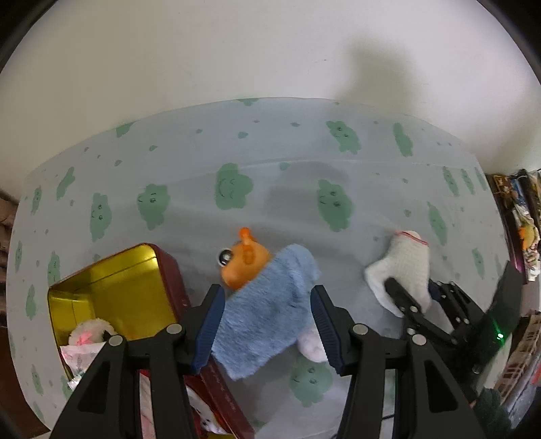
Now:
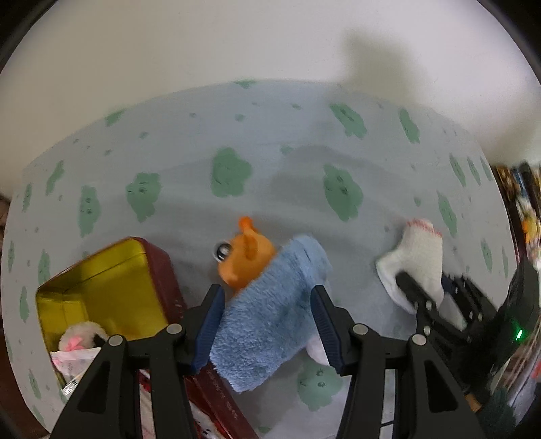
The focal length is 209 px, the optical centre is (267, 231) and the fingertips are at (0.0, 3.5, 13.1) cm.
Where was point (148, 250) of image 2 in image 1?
[159, 255]
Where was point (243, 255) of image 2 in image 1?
[242, 261]
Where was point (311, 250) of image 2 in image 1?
[301, 257]
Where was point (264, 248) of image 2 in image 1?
[260, 254]
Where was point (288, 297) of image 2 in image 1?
[279, 296]
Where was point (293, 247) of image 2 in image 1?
[286, 254]
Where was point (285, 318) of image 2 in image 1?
[276, 314]
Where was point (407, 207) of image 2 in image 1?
[397, 218]
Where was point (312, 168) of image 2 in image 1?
[307, 183]
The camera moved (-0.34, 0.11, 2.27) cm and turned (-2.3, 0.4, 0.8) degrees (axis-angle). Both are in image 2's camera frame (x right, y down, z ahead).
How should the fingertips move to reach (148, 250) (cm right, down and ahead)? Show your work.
Match in image 1: (159, 255)
Lens distortion: too large to triangulate
Depth by eye ≈ 13.8 cm
Right of the camera ≈ -8.9 cm
Down from the camera ≈ 1.4 cm
Offset = (right, down, depth) - fingertips = (-8.9, 1.4, 13.8) - (0.0, 3.5, 13.1) = (-8.9, -2.1, 0.7) cm
Is that point where the fingertips would close? no
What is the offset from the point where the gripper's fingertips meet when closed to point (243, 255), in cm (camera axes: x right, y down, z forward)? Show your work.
Match in image 1: (242, 261)
Lens distortion: small
With the camera's turn undone = (242, 261) rotated by (2.3, -0.4, -0.8) degrees = (241, 253)
Parallax in x = 241 - 243 = -2 px, too small to triangulate
Depth by eye ≈ 14.3 cm
Right of the camera = (x - centre x) * depth / focal length = (243 - 267) * 14.3 / 209 = -1.6 cm
Down from the camera = (y - centre y) * depth / focal length = (255 - 231) * 14.3 / 209 = 1.6 cm
Offset = (right, down, depth) - fingertips = (-1.6, 1.6, 14.3) - (0.0, 3.5, 13.1) = (-1.6, -1.9, 1.2) cm
Is that point where the fingertips would close? no
